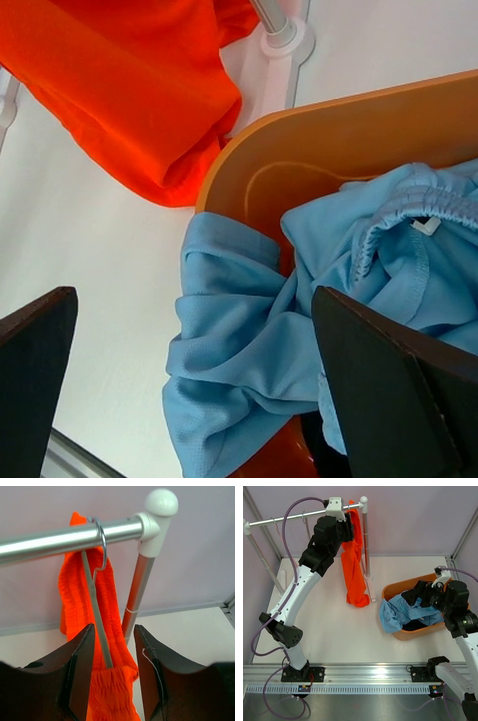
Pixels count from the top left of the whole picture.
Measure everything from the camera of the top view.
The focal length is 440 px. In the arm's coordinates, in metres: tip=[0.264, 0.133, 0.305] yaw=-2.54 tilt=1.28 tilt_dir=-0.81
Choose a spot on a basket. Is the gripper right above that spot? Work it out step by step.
Basket: pixel (371, 121)
Spot straight below the gripper: (349, 363)
Error right in the picture: about 0.060 m
Error up in the picture: about 0.144 m
Picture right, in the arm's axes = (cos(yaw), sin(yaw)) = (cos(-2.54), sin(-2.54)) = (-0.824, -0.566)
Picture up, in the arm's axes = (-sin(yaw), cos(yaw)) = (0.566, -0.824)
Move = error right * picture right + error up * picture up = 0.060 * (-0.824, -0.566) + 0.144 * (0.566, -0.824) = (0.032, -0.153) m
New position = tip + move = (0.264, 0.133) + (0.032, -0.153) = (0.296, -0.020) m
Length of the move = sqrt(0.032^2 + (-0.153)^2) = 0.156 m
Lined up (within 0.02 m)? 0.156 >= 0.02, so no
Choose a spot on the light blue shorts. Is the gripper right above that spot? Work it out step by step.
Light blue shorts: pixel (438, 288)
Spot straight below the gripper: (349, 363)
Error right in the picture: about 0.079 m
Error up in the picture: about 0.025 m
Picture right, in the arm's axes = (cos(yaw), sin(yaw)) = (cos(-2.54), sin(-2.54)) = (-0.824, -0.566)
Picture up, in the arm's axes = (-sin(yaw), cos(yaw)) = (0.566, -0.824)
Move = error right * picture right + error up * picture up = 0.079 * (-0.824, -0.566) + 0.025 * (0.566, -0.824) = (-0.051, -0.065) m
New position = tip + move = (0.264, 0.133) + (-0.051, -0.065) = (0.213, 0.068) m
Length of the move = sqrt((-0.051)^2 + (-0.065)^2) = 0.083 m
Lined up (within 0.02 m)? 0.083 >= 0.02, so no
